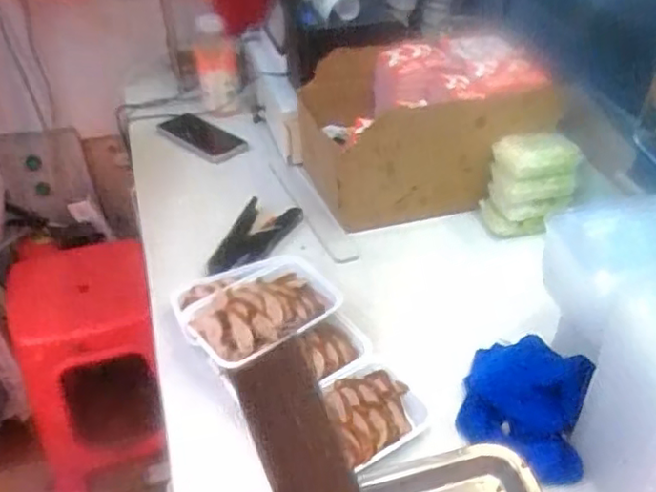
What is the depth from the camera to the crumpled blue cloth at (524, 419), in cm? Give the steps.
Edges: (539, 336), (540, 482)
Real size across the line of sight ≈ 15.2 cm
Size in the image = √((540 - 539)² + (482 - 336)²) = 146 px
Focal length ≈ 630 px
Distance = focal length · real size / size in the image = 630 · 15.2 / 146 = 65.6 cm
